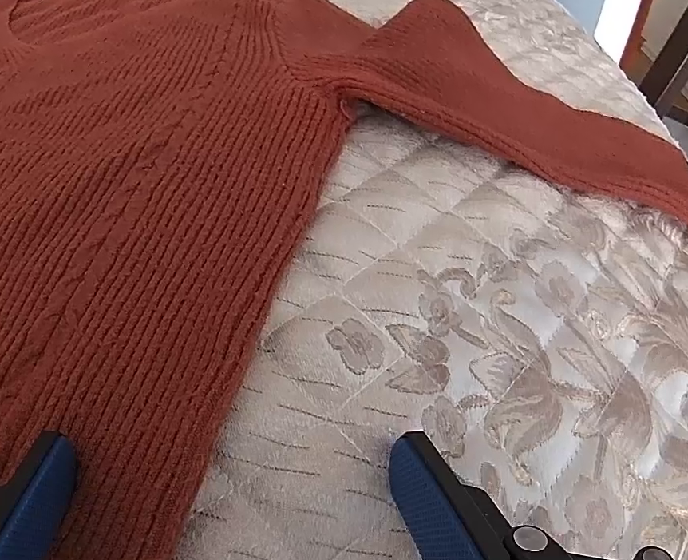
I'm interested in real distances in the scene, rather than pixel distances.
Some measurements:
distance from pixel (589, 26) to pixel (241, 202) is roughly 96 in
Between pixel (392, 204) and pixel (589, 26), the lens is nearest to pixel (392, 204).
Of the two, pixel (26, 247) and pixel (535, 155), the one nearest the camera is pixel (26, 247).
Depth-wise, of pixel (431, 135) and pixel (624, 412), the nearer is pixel (624, 412).
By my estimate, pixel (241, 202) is 6 in from the camera.
